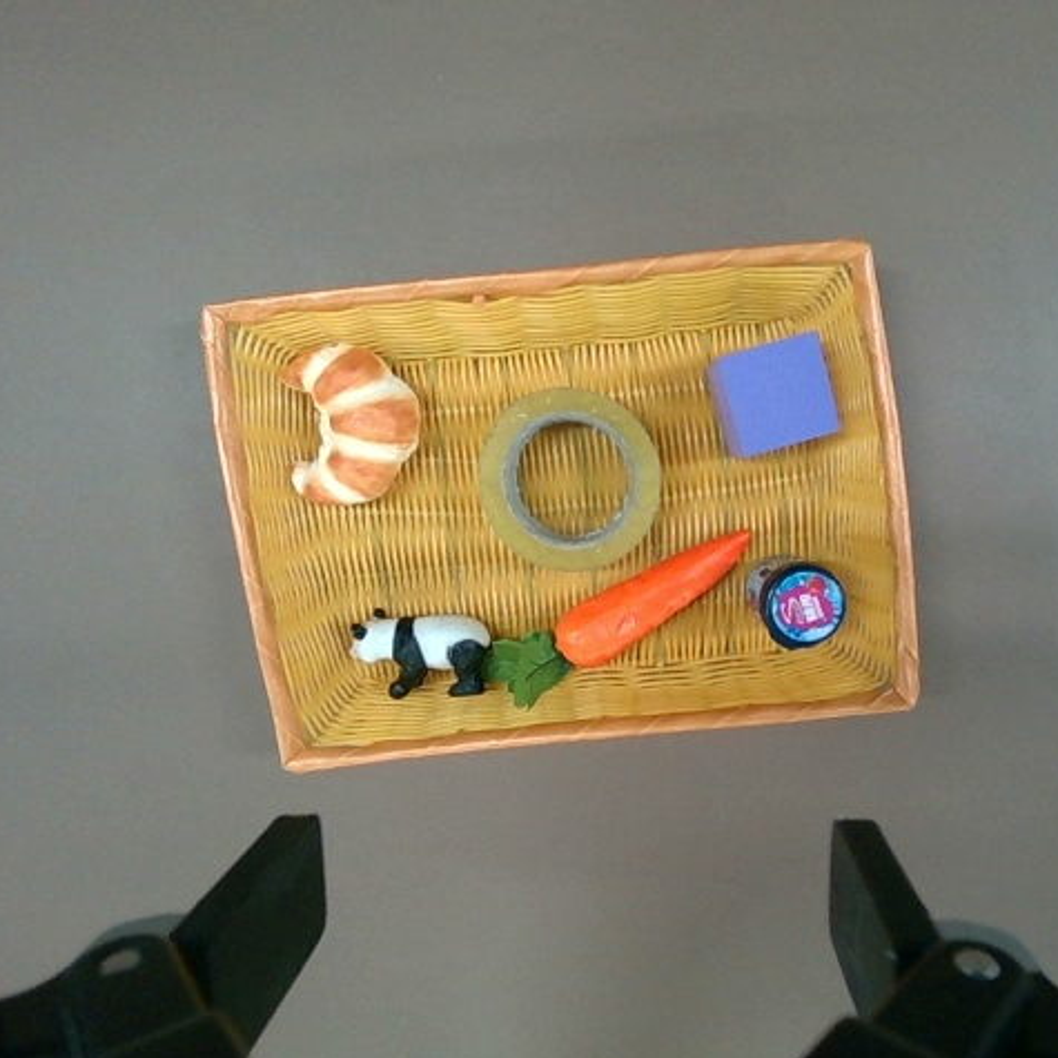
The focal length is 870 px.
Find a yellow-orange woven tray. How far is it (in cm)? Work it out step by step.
Pixel: (631, 332)
Edge pixels: (237, 538), (900, 471)
Apparent size = √((900 - 237)² + (538 - 471)²) = 666 px
Actual size ≈ 39.6 cm
Depth = focal length × actual size / apparent size = 870 × 39.6 / 666 = 51.7 cm
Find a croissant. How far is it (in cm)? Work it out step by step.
Pixel: (368, 410)
Edge pixels: (347, 345), (361, 503)
Apparent size = √((361 - 347)² + (503 - 345)²) = 159 px
Actual size ≈ 9.6 cm
Depth = focal length × actual size / apparent size = 870 × 9.6 / 159 = 52.5 cm
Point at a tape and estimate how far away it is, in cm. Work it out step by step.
Pixel: (546, 546)
Edge pixels: (479, 478), (660, 478)
Apparent size = 660 - 479 = 181 px
Actual size ≈ 10.9 cm
Depth = focal length × actual size / apparent size = 870 × 10.9 / 181 = 52.4 cm
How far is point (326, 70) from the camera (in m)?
0.546
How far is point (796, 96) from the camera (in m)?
0.552
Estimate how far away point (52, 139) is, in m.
0.547
